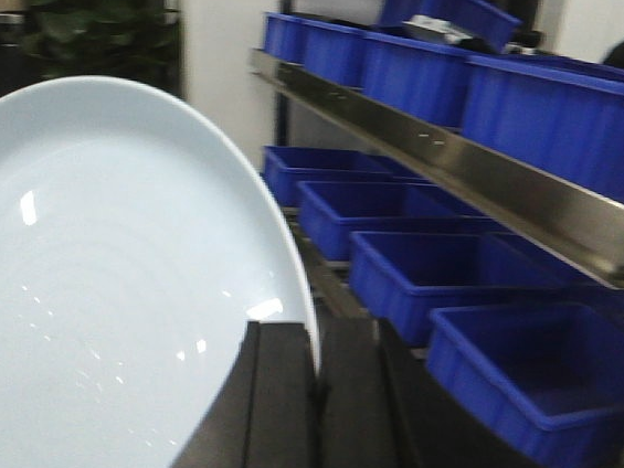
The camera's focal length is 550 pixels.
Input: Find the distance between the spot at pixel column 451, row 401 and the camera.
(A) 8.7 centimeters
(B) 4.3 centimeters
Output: A
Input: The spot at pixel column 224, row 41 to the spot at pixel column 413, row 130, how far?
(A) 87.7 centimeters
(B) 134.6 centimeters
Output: B
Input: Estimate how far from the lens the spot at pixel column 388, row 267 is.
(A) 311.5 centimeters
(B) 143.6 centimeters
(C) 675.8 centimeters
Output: B
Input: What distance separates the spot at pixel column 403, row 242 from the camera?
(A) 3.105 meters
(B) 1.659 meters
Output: B
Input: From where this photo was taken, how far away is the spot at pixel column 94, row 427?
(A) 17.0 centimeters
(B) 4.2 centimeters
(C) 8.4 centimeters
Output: A
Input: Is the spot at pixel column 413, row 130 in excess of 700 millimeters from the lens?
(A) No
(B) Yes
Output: B
